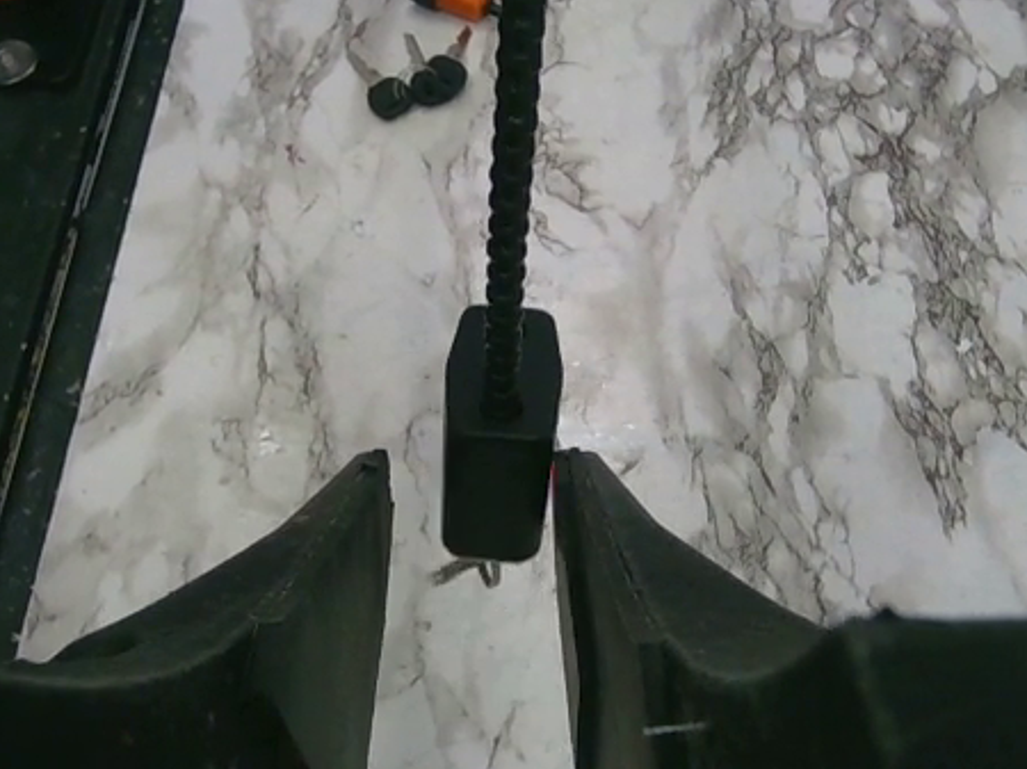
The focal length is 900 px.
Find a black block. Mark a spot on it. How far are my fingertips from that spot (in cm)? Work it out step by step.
Where the fingertips would meet: at (476, 475), depth ≈ 14.9 cm
Black block: at (496, 464), depth ≈ 13.9 cm
Forward = object depth - fingertip depth = 13.9 - 14.9 = -1.0 cm
Right of the fingertips ≈ 0.3 cm
Down from the fingertips ≈ -0.3 cm
Distance = sqrt(forward^2 + right^2 + down^2) = sqrt((-1.0)^2 + 0.3^2 + (-0.3)^2) = 1.1 cm
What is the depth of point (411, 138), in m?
0.458
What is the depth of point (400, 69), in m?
0.477
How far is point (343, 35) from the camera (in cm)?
48.8
